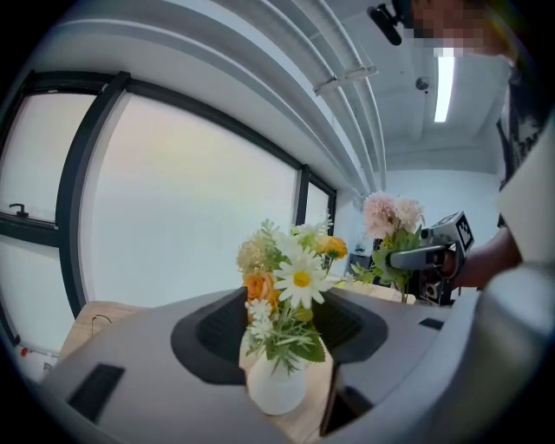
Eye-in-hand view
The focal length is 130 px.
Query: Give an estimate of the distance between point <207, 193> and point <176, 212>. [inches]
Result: It comes to 8.5 inches.
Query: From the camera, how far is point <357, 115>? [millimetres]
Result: Point <357, 115> sits about 1667 millimetres away.
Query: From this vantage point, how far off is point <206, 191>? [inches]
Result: It's 28.9 inches away.
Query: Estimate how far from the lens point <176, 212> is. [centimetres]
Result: 61.7 centimetres or so.
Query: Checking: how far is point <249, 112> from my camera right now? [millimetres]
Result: I'd say 669 millimetres.
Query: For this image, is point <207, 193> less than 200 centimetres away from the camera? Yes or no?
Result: Yes.
